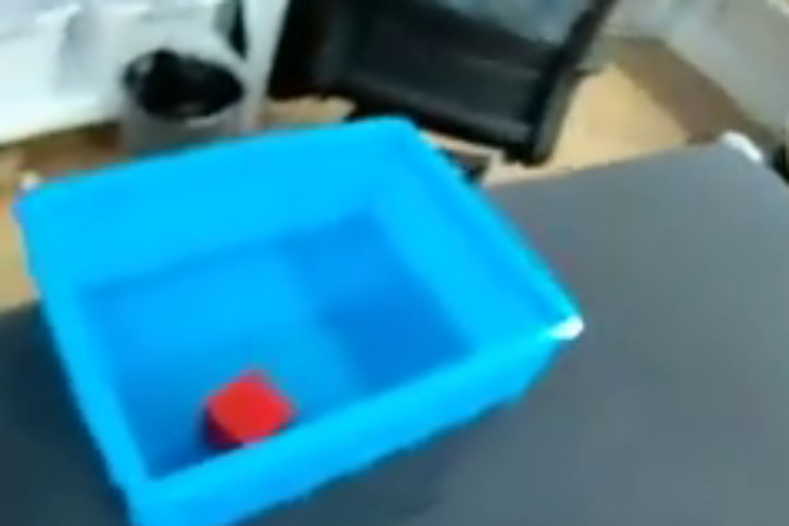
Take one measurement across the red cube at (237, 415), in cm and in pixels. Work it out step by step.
True size ≈ 3.7 cm
Edges: (208, 430), (282, 393)
Size in pixels = √((282 - 208)² + (430 - 393)²) = 83 px
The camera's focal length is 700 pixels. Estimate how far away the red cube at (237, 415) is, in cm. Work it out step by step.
Depth = focal length · true size / size in pixels = 700 · 3.7 / 83 = 31.2 cm
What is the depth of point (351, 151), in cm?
39.0
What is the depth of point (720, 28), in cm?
277.7
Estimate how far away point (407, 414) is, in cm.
30.6
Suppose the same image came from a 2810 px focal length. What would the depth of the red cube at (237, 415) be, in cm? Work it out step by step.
Depth = focal length · true size / size in pixels = 2810 · 3.7 / 83 = 125.3 cm
